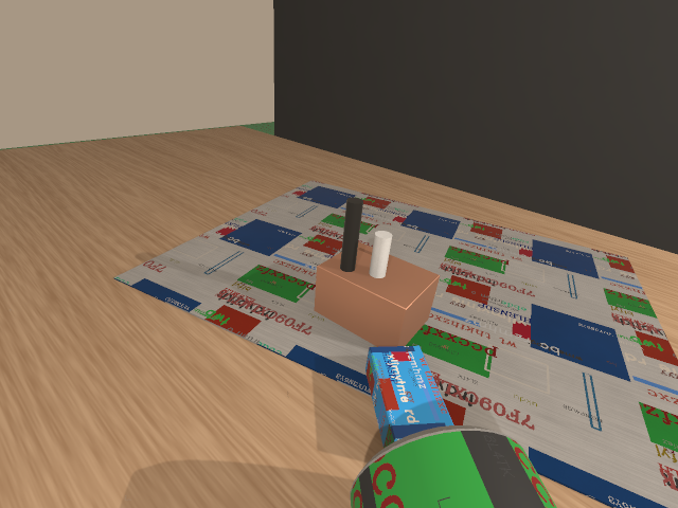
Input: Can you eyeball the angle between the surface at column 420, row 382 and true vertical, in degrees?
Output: 90
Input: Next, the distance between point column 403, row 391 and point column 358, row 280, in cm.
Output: 8.4
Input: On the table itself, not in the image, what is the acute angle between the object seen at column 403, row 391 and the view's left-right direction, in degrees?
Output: 83
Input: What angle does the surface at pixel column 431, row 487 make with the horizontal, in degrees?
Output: 26
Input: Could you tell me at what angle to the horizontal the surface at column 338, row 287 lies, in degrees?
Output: 90
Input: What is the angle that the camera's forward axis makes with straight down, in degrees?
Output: 60
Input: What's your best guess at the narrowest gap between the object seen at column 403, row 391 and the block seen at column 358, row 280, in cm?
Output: 1.1
